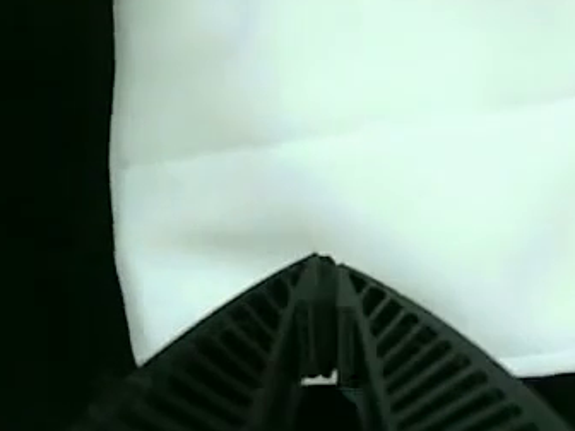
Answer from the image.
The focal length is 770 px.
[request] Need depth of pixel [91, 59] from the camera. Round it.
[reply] About 22 cm.
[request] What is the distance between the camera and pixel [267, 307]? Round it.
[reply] Pixel [267, 307] sits about 12 cm away.
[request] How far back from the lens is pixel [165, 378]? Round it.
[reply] 10 cm.
